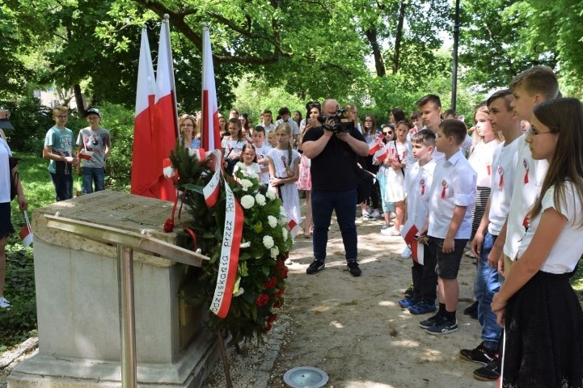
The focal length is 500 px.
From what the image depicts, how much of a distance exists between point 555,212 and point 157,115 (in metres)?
3.41

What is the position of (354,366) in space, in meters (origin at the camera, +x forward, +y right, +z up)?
(3.66, 0.46, -1.27)

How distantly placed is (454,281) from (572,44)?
474 inches

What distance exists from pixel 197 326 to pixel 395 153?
5.20m

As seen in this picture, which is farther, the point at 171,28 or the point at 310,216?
the point at 171,28

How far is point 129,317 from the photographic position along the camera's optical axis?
1846mm

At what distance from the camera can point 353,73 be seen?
10.8 meters

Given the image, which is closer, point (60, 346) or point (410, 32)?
point (60, 346)

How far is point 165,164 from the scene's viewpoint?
342 cm

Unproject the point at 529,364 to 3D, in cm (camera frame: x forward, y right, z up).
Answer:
(235, 113, -81)

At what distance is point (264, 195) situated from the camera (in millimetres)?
3488

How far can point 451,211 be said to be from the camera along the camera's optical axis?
13.4ft

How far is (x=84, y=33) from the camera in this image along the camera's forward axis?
18.3m

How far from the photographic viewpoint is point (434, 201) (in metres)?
4.18

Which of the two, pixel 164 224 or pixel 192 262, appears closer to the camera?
pixel 192 262

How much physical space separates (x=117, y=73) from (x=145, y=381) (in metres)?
18.4

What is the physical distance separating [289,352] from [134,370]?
87.9 inches

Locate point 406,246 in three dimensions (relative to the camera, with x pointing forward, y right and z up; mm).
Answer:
(6817, 1579, -727)

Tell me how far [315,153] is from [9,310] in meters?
3.33

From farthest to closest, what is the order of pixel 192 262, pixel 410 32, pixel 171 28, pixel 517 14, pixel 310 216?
pixel 410 32 → pixel 517 14 → pixel 171 28 → pixel 310 216 → pixel 192 262

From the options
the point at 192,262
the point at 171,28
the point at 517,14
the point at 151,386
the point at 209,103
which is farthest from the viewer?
the point at 517,14

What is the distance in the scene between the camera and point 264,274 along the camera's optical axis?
3.30 metres

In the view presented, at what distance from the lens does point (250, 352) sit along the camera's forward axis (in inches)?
153
